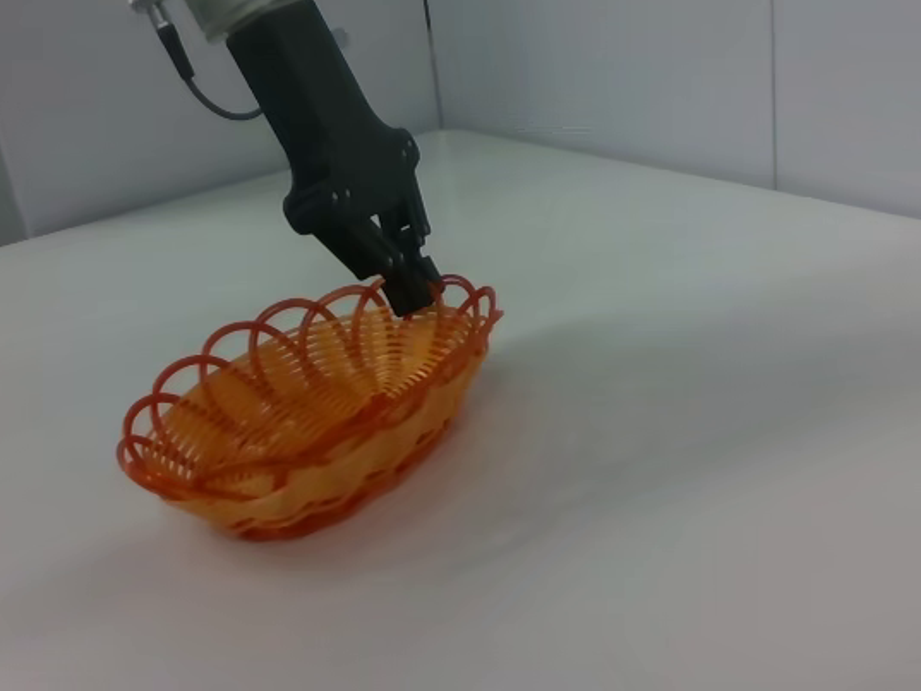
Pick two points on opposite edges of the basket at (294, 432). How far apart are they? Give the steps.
Actual size ≈ 15.1 cm
Opposite edges: (143, 487), (490, 330)
Size in the image = sqrt((490 - 143)^2 + (487 - 330)^2) = 381 px
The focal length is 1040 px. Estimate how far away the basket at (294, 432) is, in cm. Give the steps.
Distance from the camera = focal length * actual size / size in the image = 1040 * 15.1 / 381 = 41.2 cm
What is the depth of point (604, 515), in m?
0.357
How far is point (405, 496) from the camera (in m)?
0.388
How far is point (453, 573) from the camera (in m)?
0.339
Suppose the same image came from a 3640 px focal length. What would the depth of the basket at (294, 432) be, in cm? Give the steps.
Distance from the camera = focal length * actual size / size in the image = 3640 * 15.1 / 381 = 144.3 cm
